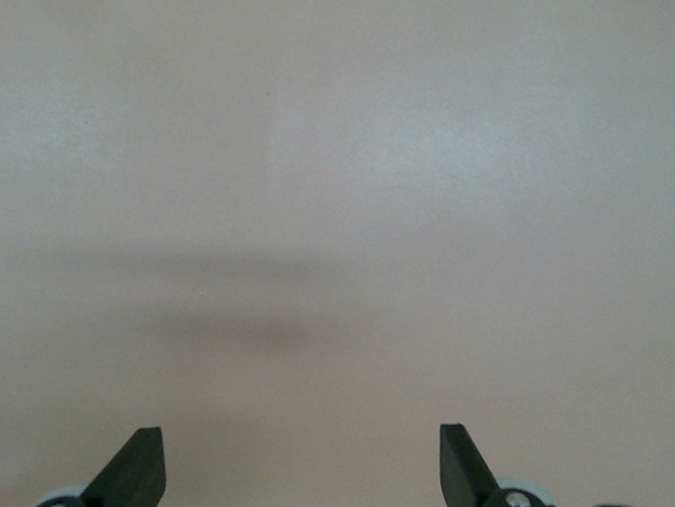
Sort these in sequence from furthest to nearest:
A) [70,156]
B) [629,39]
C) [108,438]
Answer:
[108,438]
[70,156]
[629,39]

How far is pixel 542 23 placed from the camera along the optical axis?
562 millimetres

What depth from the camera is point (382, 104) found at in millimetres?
584

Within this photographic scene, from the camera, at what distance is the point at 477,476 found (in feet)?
0.38

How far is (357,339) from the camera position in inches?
24.66

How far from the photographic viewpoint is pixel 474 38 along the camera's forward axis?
0.57m

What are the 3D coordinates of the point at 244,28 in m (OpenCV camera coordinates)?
(-0.114, -0.278, 0.579)

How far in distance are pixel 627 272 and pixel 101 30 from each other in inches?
28.97

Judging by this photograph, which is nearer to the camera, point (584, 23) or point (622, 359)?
point (584, 23)

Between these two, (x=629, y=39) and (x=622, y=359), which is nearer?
(x=629, y=39)

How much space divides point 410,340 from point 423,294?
0.213 feet

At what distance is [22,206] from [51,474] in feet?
1.30

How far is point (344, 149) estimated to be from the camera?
1.947 ft

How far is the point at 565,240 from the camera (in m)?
0.59

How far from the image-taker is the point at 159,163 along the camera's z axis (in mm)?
607

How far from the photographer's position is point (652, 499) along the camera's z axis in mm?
637

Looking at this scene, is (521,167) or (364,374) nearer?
(521,167)

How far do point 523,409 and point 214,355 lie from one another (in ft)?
1.40

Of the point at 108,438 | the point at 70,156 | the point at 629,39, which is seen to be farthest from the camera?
the point at 108,438

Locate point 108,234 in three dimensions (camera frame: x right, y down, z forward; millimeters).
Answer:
(-308, -26, 624)

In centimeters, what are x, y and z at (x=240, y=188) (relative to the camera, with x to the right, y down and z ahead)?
(-12.6, -8.4, 60.7)

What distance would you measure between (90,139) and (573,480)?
800 mm

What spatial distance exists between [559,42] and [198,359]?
0.61 metres
